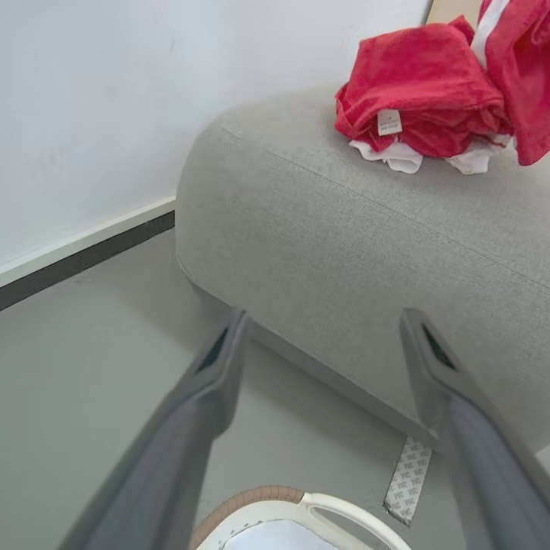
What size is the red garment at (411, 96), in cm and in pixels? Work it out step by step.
True span ≈ 15.2 cm
Edge pixels: (337, 114), (488, 78)
Span in pixels = √((488 - 337)² + (114 - 78)²) = 155 px
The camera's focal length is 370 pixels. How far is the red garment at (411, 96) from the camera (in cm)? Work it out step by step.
Depth = focal length × true span / span in pixels = 370 × 15.2 / 155 = 36.3 cm
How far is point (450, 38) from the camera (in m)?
0.354
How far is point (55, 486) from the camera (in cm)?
40.0
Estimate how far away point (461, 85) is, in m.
0.340
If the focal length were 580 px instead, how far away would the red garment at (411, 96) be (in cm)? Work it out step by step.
Depth = focal length × true span / span in pixels = 580 × 15.2 / 155 = 56.9 cm
